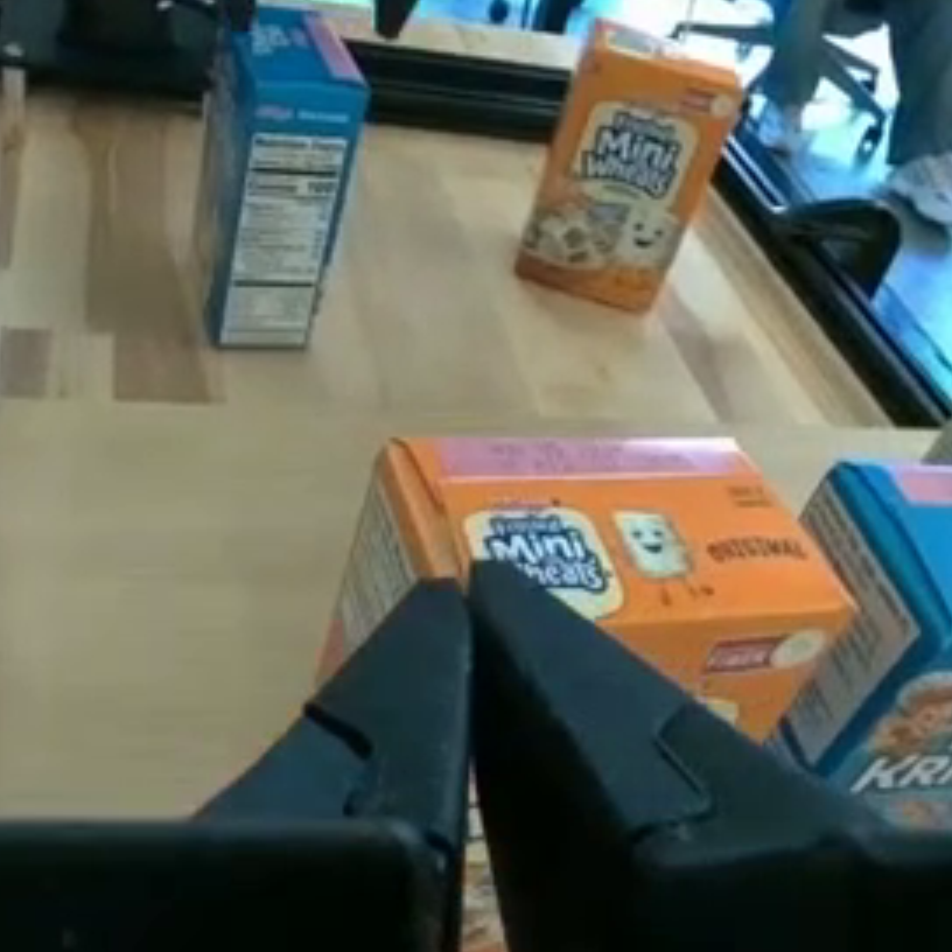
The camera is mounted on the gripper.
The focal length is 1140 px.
the spot where the blue box located at (x=285, y=117) is: what camera-relative move (left/right, up/down, forward/back) gets the orange box located at (x=649, y=113) there?
(A) right 0.157 m, up 0.027 m, back 0.097 m
(B) left 0.157 m, up 0.027 m, back 0.097 m
(C) right 0.157 m, down 0.027 m, back 0.097 m
(D) left 0.157 m, down 0.027 m, back 0.097 m
D

The orange box located at (x=649, y=113) narrower than 0.052 m?
(A) Yes
(B) No
B

